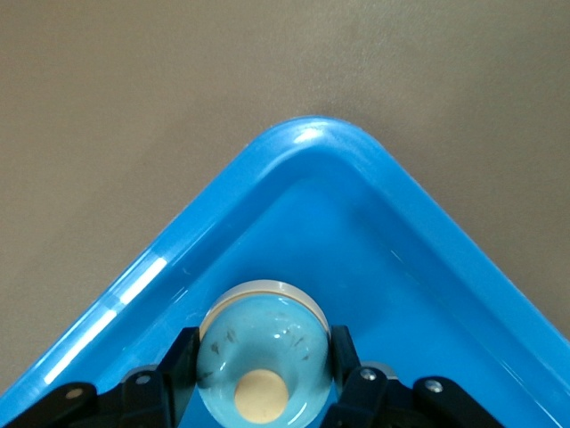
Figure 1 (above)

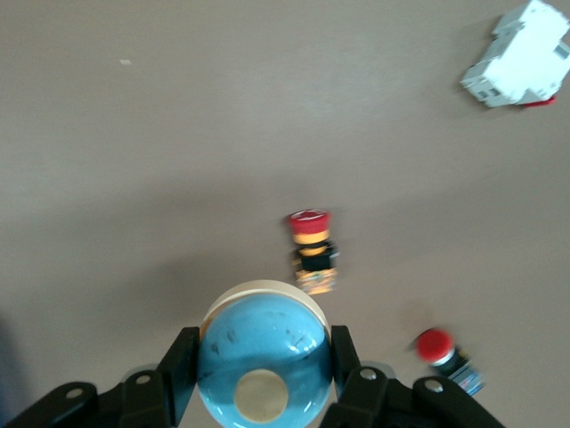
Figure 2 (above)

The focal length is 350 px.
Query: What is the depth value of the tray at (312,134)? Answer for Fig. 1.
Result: about 13.8cm
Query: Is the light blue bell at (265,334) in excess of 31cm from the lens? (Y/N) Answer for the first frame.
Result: N
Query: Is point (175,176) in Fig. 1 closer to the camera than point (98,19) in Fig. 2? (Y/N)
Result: Y
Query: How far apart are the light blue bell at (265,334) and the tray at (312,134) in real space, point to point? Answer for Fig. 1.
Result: about 8.0cm
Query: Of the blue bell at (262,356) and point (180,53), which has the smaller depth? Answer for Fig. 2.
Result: the blue bell at (262,356)
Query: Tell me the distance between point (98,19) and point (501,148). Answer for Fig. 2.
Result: about 39.7cm
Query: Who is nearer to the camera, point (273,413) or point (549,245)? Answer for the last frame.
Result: point (273,413)
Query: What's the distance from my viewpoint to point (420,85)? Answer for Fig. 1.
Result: about 16.8cm
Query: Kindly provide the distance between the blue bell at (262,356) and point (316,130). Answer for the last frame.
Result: about 24.3cm
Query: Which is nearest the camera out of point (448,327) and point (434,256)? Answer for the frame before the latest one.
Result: point (434,256)
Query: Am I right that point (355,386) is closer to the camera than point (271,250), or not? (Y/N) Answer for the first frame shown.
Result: Y
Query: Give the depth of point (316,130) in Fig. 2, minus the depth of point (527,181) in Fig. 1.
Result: 15.7cm
